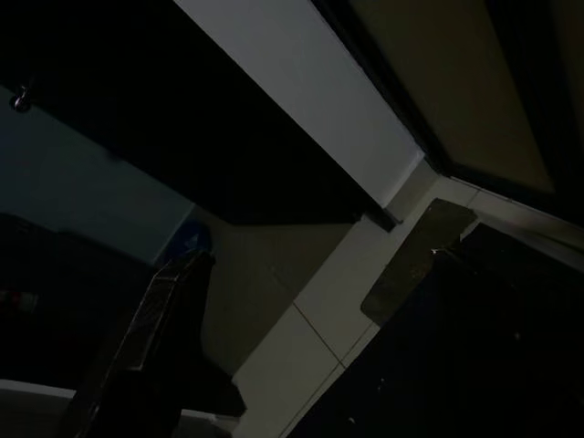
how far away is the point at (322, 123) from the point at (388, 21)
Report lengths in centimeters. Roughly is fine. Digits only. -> 25
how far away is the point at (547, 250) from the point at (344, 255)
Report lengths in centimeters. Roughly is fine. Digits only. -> 54
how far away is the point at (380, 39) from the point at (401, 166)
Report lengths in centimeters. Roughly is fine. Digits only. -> 37
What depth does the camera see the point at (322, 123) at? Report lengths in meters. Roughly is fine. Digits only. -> 0.86
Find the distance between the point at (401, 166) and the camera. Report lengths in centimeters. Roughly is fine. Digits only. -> 102
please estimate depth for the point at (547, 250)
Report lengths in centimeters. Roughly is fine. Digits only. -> 82
